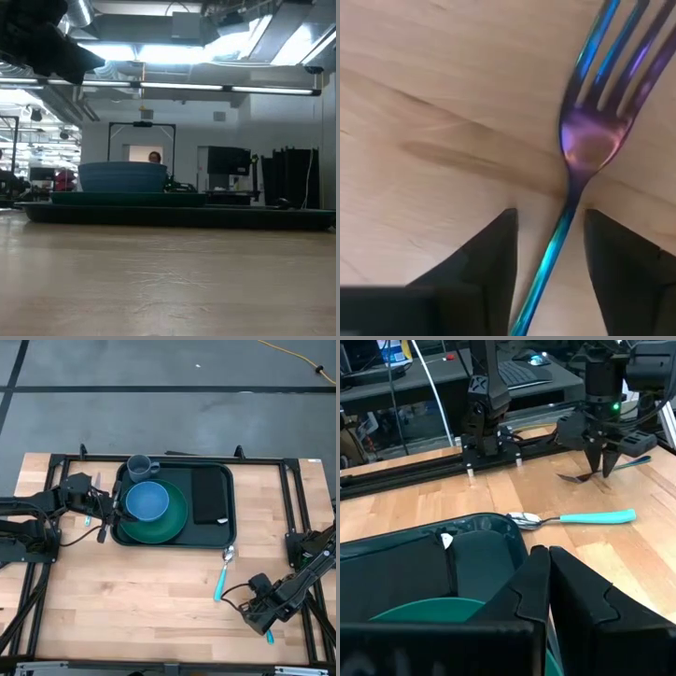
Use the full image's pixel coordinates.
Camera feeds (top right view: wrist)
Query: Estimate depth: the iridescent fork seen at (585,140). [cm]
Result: The iridescent fork seen at (585,140) sits about 8.2 centimeters away.
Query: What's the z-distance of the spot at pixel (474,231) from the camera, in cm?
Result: It's 9.4 centimeters away.
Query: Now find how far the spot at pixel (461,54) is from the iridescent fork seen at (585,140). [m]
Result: 0.039 meters or so.
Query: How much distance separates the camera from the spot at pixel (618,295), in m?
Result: Estimated at 0.074 meters.
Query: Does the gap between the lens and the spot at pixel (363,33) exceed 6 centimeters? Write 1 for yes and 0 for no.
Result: 1
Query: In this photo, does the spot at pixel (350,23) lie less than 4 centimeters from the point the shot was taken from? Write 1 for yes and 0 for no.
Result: 0
